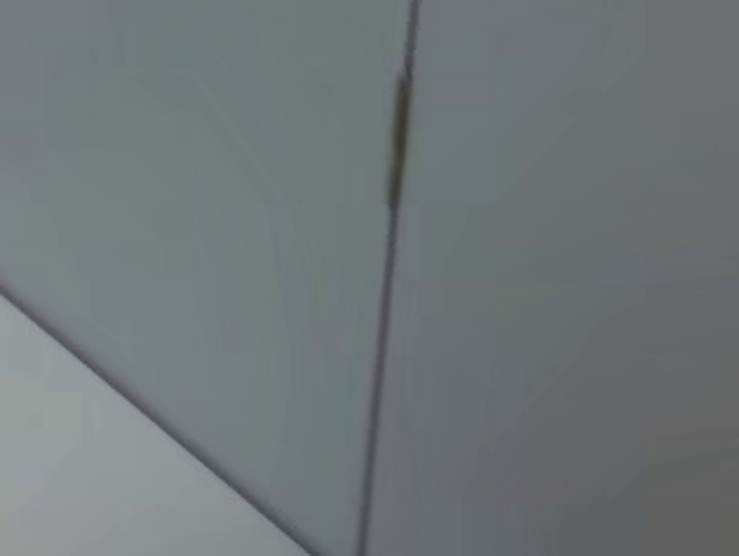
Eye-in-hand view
The distance from the camera to point 125,19 comes out to 55.5cm.
By my estimate, point 533,449 is 44.8cm from the camera.
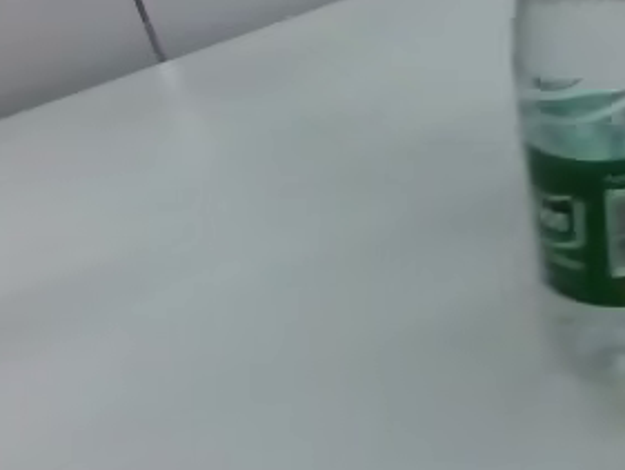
The distance from the camera to point 581,154 comes out to 39.9cm.
By my estimate, point 397,132 is 69.3cm from the camera.
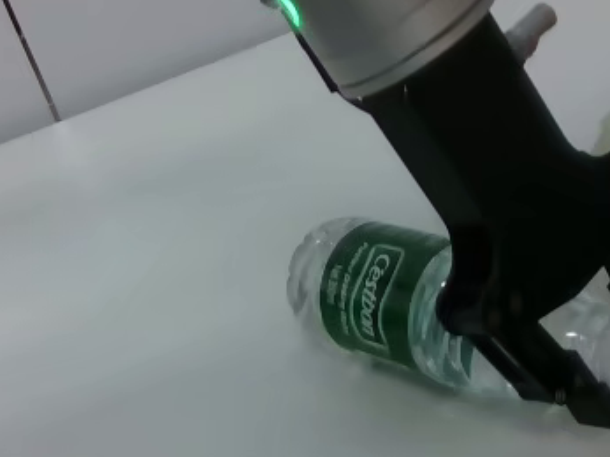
The distance from the camera to point 586,345 comes out to 39.0cm.
By my estimate, point 385,50 is 32.4cm from the camera.
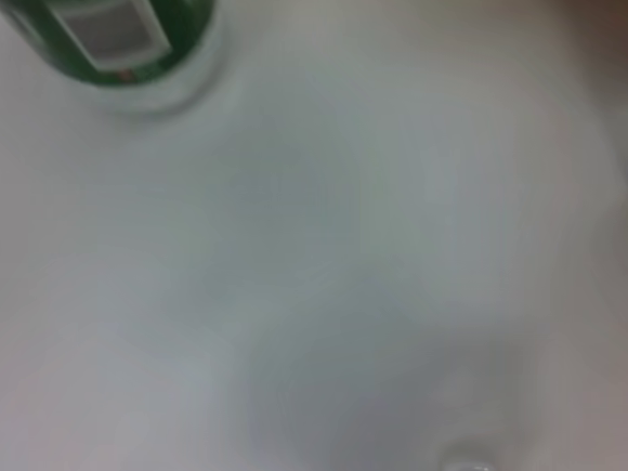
The distance from the camera to point 403,83 comes out to 22.1cm.
By my estimate, point 284,241 is 21.3cm from the camera.
